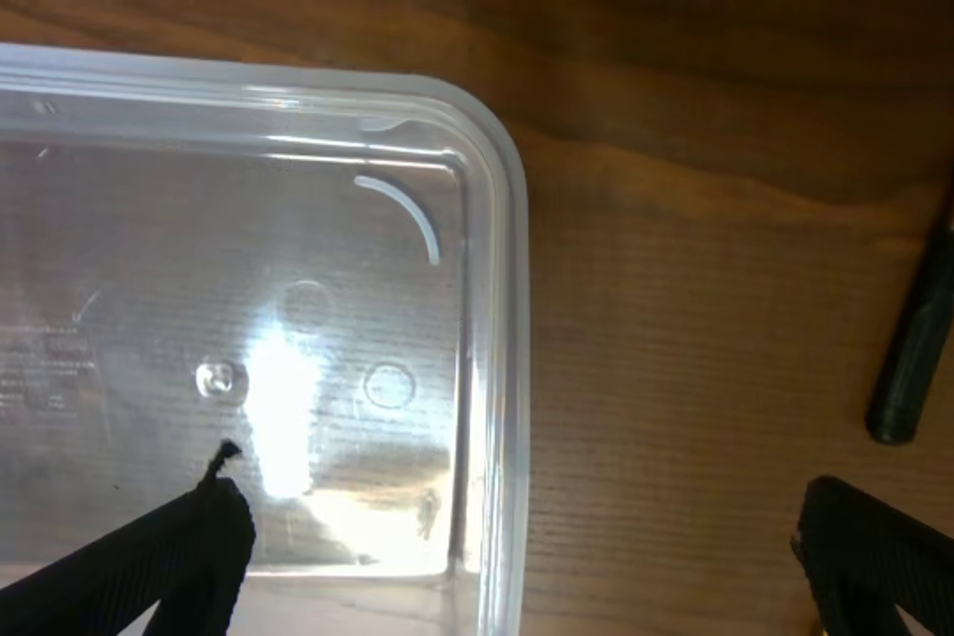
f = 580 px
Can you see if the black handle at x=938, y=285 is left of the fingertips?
No
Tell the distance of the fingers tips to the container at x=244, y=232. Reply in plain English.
About 14.8 centimeters.
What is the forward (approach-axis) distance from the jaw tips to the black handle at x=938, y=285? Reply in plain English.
Roughly 12.0 centimeters ahead of the tips.
